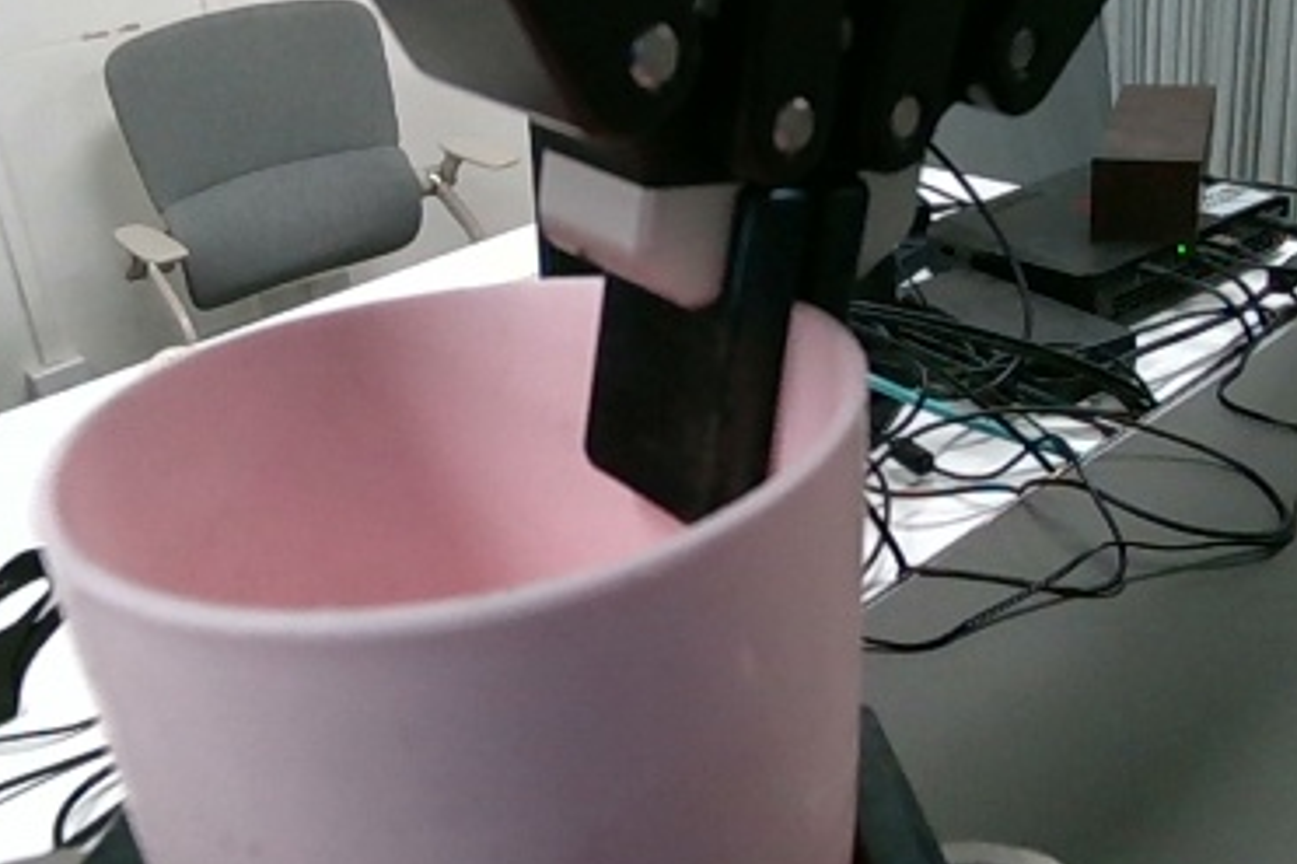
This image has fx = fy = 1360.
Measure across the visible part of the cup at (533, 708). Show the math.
Actual size ≈ 5.8 cm
Edges: (103, 708), (854, 708)
Size in pixels = 854 - 103 = 751 px
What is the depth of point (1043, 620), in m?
0.72
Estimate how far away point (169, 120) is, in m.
2.04
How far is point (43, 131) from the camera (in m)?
2.12
